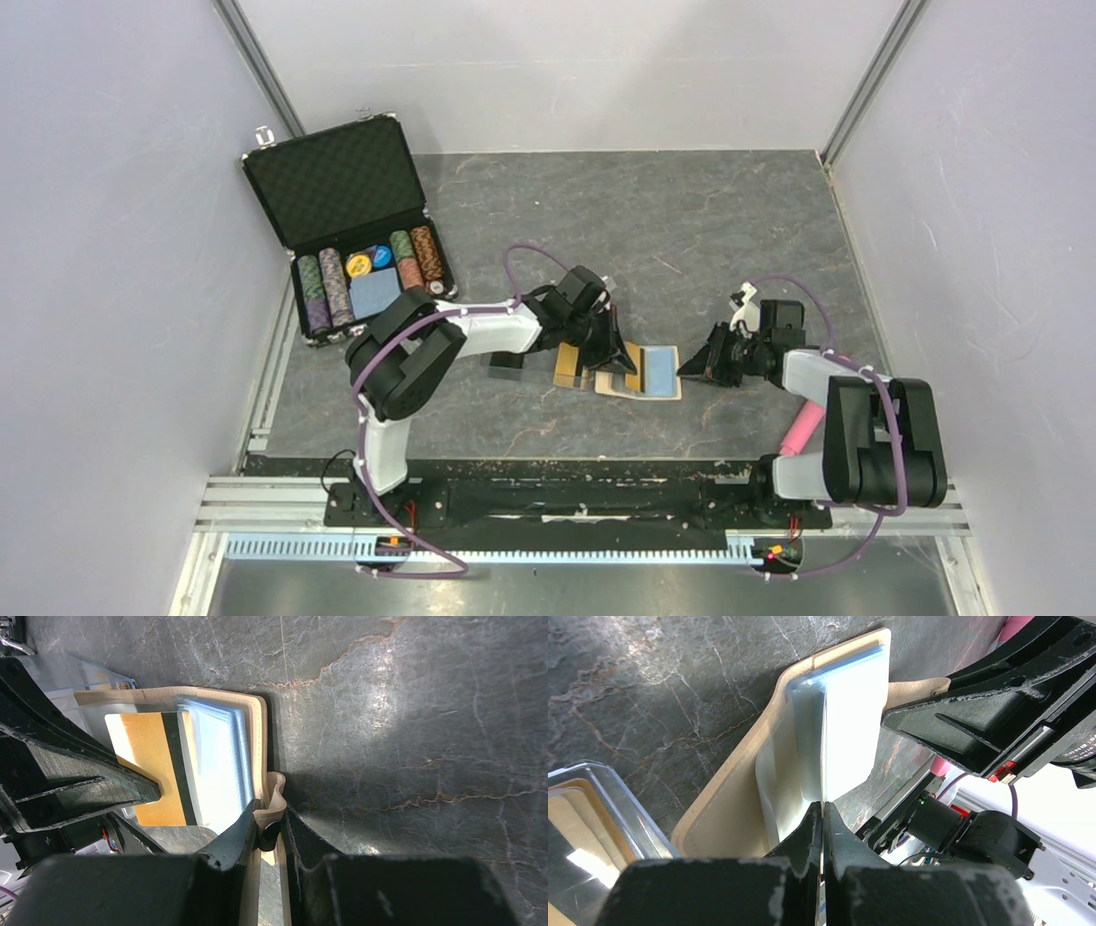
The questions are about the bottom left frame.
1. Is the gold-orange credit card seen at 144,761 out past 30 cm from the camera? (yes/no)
no
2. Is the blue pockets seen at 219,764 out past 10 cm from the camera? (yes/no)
yes
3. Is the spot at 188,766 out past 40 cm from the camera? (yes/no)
no
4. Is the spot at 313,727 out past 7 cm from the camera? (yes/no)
yes
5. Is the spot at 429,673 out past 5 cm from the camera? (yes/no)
yes
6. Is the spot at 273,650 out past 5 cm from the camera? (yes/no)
yes
